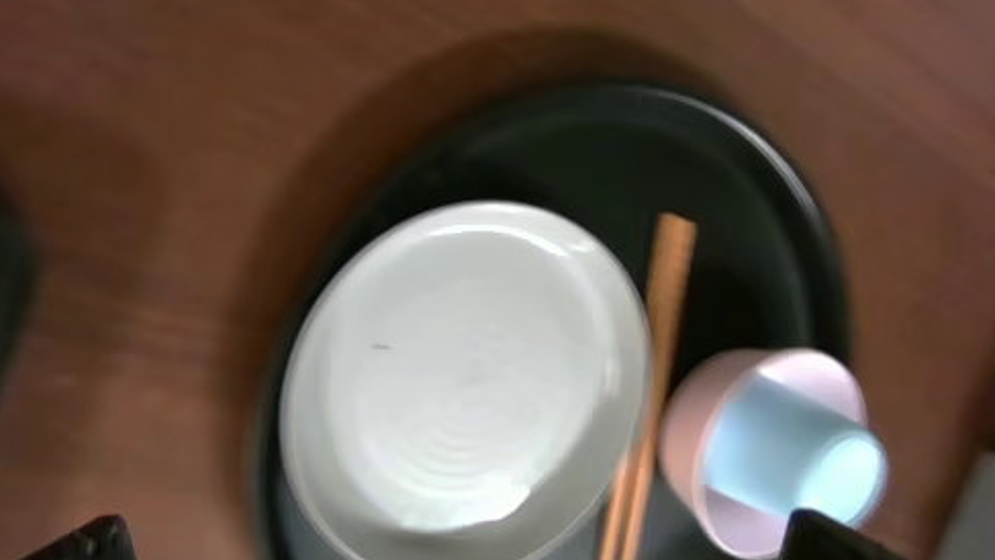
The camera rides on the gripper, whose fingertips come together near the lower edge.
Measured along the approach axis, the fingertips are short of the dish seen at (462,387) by 20.8 cm.
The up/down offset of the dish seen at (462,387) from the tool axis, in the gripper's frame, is 10.4 cm down.
